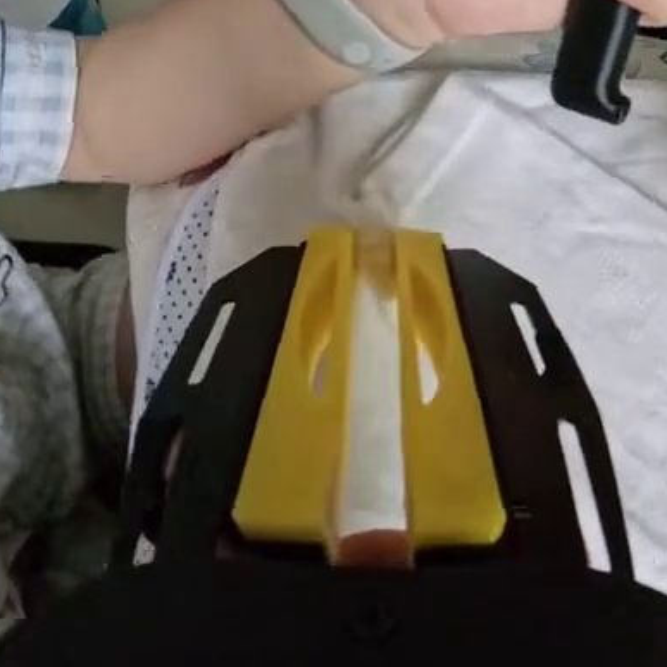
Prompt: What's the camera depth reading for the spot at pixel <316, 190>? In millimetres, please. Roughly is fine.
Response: 230

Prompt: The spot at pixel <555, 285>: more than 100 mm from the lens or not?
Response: Yes.

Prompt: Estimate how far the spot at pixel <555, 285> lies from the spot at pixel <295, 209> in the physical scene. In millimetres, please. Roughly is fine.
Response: 130

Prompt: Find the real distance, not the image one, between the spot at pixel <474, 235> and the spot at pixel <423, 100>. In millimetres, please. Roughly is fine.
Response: 83

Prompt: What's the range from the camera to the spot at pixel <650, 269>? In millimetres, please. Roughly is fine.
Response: 214

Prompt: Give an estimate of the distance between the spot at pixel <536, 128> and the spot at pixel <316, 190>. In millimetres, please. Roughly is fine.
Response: 125

